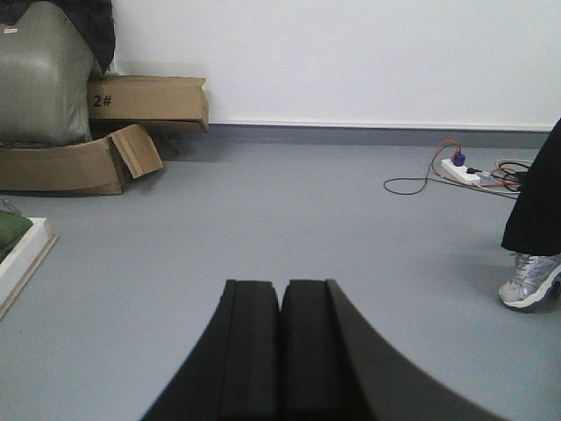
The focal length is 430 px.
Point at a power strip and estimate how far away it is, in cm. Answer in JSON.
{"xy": [458, 173], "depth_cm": 207.3}
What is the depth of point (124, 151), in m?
1.826
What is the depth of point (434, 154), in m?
2.275
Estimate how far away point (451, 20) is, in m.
2.021
